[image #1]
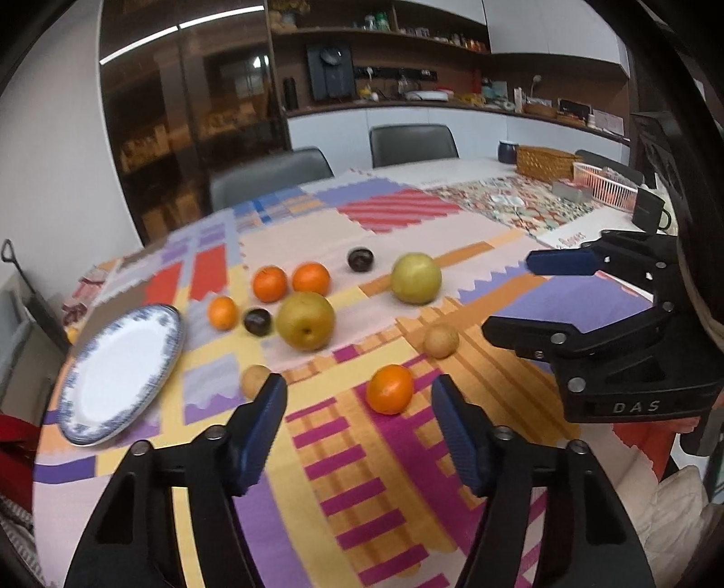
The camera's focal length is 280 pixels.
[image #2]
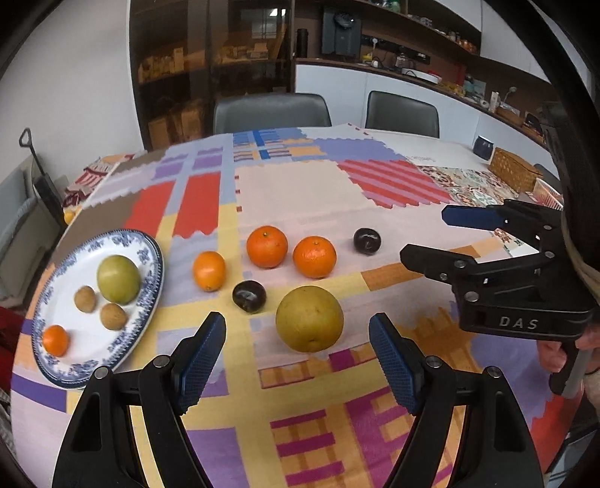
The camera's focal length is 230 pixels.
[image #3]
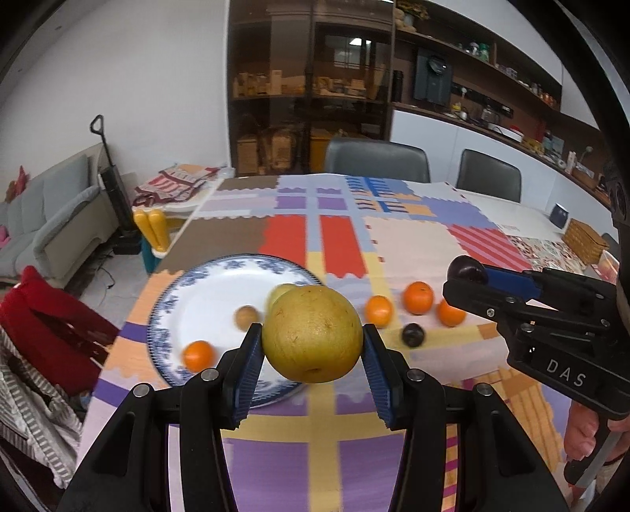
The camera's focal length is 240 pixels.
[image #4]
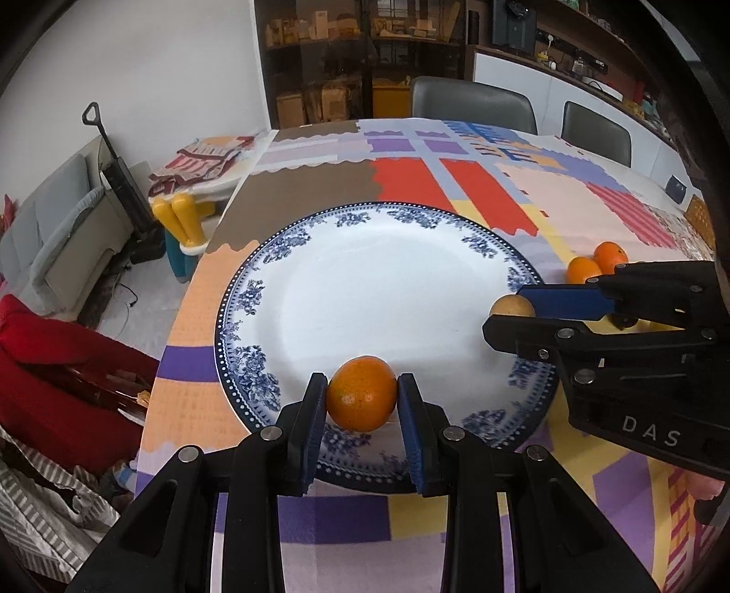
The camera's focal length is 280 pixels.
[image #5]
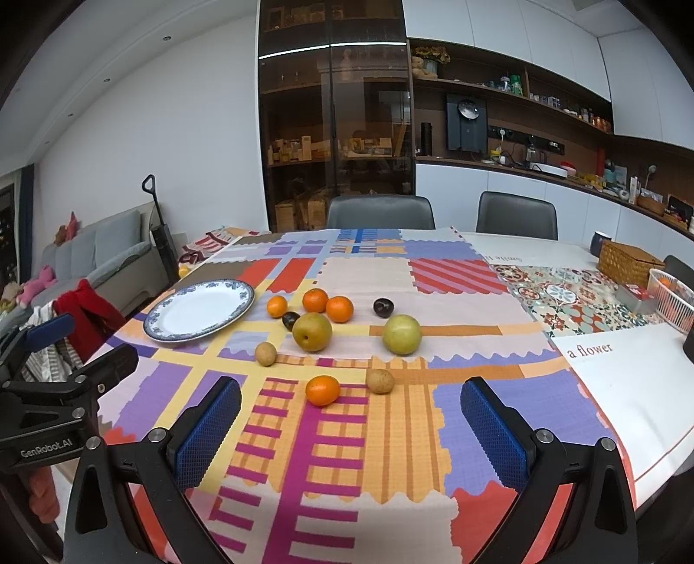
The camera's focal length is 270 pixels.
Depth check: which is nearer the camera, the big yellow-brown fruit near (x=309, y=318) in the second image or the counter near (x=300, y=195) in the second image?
the big yellow-brown fruit
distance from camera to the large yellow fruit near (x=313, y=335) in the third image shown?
approximately 94 mm
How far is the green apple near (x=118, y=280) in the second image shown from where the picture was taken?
approximately 164 mm
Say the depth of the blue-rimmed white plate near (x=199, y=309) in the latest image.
approximately 426 mm
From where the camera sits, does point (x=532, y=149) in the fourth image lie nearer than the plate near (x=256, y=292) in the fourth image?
no
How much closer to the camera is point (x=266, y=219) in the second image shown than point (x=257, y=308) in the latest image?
149 mm
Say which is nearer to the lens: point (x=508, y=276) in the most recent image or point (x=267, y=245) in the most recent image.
point (x=508, y=276) in the most recent image
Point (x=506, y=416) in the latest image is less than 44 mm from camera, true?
no
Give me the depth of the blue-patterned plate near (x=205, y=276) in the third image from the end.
approximately 305 mm
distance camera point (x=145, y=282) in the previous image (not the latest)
approximately 1272 mm
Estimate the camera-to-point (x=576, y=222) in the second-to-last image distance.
approximately 249 mm
